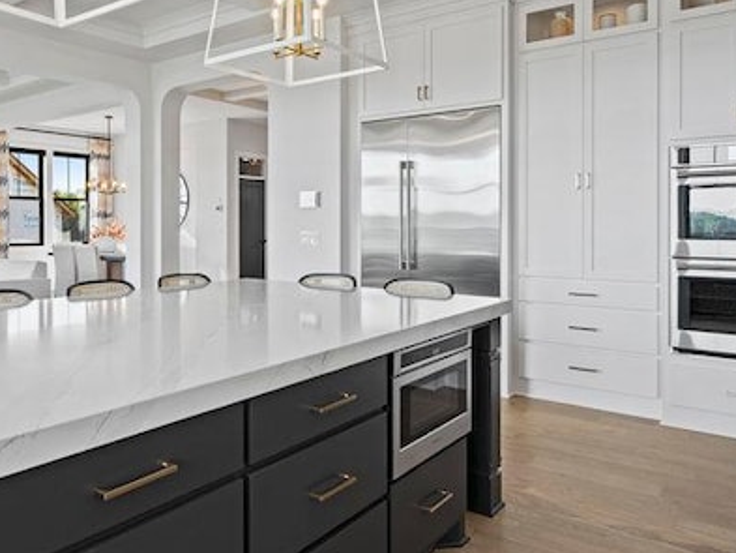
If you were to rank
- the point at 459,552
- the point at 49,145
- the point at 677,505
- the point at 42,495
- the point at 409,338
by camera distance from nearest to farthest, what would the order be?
the point at 42,495 < the point at 409,338 < the point at 459,552 < the point at 677,505 < the point at 49,145

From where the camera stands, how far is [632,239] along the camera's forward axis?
427 cm

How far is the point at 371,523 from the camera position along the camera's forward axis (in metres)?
2.01

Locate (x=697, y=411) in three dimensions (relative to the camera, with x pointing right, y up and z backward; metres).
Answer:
(1.83, -0.75, -4.11)

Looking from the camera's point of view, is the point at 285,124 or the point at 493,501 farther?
the point at 285,124

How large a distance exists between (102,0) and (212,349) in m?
4.18

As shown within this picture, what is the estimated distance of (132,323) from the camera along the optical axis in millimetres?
2032

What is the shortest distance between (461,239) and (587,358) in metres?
1.09

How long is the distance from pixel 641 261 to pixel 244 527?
3386mm

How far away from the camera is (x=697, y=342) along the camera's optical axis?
13.4 feet

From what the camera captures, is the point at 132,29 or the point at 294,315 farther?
the point at 132,29

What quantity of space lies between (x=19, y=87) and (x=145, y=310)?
588 centimetres

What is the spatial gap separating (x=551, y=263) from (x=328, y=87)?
2.11 m

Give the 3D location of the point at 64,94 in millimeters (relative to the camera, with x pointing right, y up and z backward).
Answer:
(-3349, 2008, -6954)

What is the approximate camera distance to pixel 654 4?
4116mm

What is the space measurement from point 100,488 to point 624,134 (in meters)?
3.89

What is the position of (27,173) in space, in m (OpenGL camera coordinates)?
(-5.29, 1.59, -9.77)

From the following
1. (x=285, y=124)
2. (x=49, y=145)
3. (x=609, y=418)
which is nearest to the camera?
(x=609, y=418)

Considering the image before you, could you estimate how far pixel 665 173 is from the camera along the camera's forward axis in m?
4.10

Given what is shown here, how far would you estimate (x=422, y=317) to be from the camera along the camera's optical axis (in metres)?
2.33

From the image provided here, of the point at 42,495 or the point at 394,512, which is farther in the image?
the point at 394,512

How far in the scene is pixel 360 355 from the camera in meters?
1.84

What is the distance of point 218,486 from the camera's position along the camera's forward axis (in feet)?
4.69
